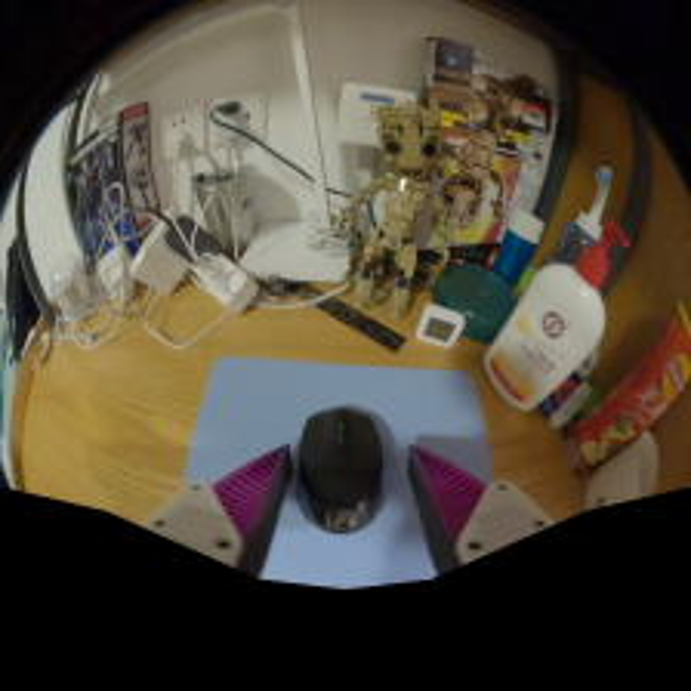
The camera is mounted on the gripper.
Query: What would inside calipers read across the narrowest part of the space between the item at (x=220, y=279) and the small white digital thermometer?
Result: 0.176 metres
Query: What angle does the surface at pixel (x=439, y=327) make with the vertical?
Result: 9°
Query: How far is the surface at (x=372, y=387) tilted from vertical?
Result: 89°
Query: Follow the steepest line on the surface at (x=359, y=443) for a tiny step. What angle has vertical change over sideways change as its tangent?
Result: 23°
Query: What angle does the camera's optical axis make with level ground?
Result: 52°
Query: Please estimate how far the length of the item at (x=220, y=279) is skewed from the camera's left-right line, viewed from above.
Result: 38°
